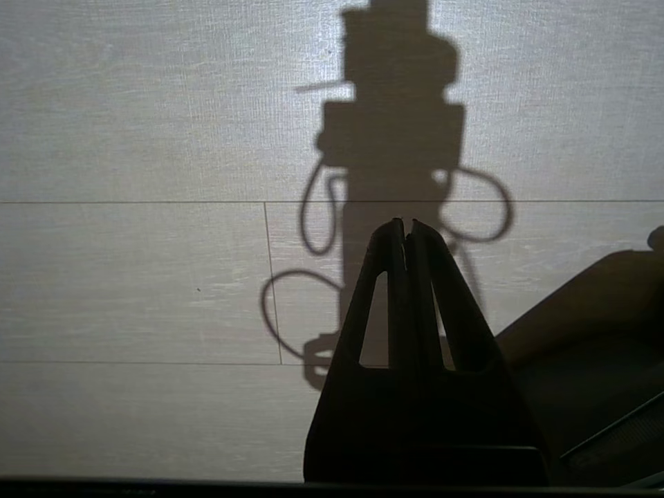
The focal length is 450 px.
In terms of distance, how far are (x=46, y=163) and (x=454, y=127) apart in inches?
15.46

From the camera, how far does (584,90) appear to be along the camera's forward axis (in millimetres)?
384

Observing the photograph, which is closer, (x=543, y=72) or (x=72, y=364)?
(x=543, y=72)

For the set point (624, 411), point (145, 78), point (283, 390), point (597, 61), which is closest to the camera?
point (624, 411)

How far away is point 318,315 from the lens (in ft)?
1.63

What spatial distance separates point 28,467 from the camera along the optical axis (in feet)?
2.08

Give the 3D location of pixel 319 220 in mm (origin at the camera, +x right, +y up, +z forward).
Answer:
(-12, 28, 453)

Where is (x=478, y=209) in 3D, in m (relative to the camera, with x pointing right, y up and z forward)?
(0.145, 0.039, 0.434)

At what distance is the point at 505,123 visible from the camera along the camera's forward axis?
0.40 m

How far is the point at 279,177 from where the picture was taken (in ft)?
1.44

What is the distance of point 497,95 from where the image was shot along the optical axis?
1.287 ft

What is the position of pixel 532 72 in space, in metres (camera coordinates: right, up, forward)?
(0.176, 0.154, 0.383)

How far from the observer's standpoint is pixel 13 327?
1.779ft

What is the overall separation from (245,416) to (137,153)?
0.33 metres

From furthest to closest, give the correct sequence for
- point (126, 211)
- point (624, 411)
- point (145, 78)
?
point (126, 211)
point (145, 78)
point (624, 411)

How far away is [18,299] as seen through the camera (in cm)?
52.6

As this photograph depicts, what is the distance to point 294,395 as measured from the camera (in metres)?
0.54

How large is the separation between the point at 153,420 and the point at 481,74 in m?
0.55

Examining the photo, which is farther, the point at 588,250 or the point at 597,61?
the point at 588,250

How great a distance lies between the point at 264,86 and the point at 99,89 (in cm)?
15.1

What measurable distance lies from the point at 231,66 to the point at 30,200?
0.25m

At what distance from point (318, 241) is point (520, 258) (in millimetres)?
208

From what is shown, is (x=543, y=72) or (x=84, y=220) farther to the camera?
(x=84, y=220)
